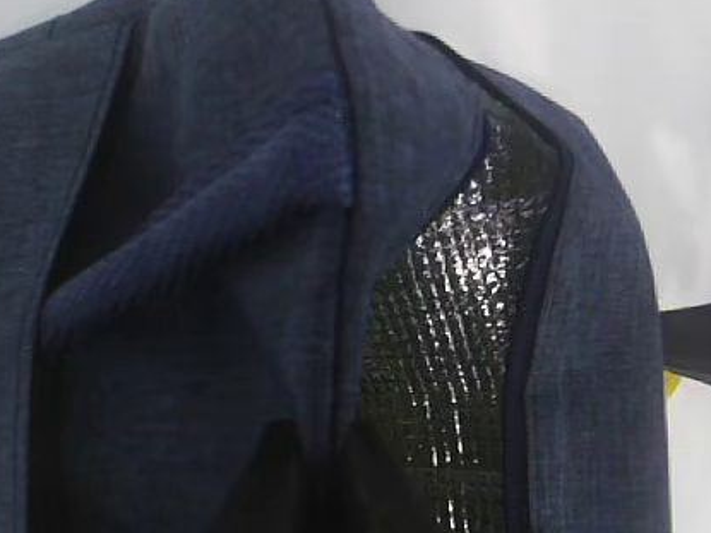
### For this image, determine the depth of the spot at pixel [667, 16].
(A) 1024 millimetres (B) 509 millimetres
(B) 509 millimetres

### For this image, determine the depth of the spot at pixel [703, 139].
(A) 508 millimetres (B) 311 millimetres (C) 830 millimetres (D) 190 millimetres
(A) 508 millimetres

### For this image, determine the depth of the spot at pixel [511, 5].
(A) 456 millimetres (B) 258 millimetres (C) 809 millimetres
(A) 456 millimetres

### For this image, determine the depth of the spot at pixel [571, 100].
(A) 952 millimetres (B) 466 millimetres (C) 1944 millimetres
(B) 466 millimetres

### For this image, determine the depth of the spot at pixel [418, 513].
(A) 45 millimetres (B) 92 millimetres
(B) 92 millimetres

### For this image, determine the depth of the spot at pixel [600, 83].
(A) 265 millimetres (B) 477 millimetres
(B) 477 millimetres

